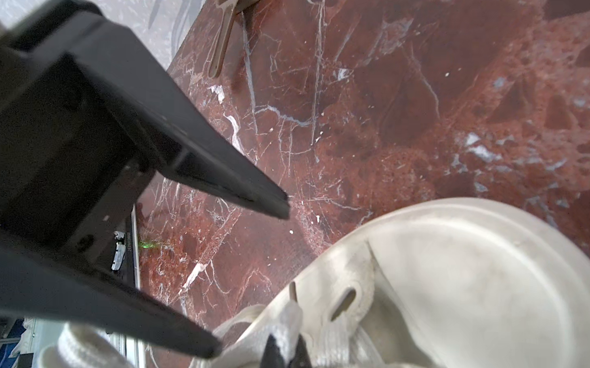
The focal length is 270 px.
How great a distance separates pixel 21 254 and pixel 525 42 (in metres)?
0.219

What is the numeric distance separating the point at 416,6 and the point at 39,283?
0.239m

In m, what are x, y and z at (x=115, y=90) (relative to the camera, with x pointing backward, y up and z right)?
(-0.083, 0.027, -0.056)

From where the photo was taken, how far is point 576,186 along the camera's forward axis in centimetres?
12.1

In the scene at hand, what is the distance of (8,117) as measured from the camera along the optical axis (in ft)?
0.237

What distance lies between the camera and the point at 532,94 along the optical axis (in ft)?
0.456

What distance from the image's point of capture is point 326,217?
19.5 cm

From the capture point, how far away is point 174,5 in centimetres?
50.7

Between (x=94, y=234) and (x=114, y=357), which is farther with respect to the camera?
(x=94, y=234)

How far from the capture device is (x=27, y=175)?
81 millimetres

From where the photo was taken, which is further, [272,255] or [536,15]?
[272,255]

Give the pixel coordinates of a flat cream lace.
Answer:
(292, 316)

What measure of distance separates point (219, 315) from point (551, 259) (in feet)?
0.753

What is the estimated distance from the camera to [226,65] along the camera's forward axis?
1.167 feet

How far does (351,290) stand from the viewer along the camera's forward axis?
0.120 metres

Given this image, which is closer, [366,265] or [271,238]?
[366,265]

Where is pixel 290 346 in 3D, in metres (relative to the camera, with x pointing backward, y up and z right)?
(-0.082, -0.046, -0.001)
